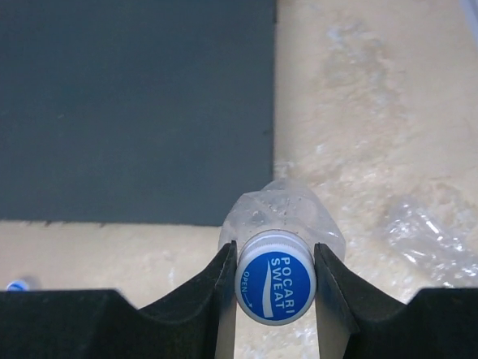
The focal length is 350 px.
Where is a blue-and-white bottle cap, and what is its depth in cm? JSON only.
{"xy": [275, 271], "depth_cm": 11.9}
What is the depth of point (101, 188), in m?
0.39
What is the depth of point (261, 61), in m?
0.39
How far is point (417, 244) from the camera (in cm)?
40.1
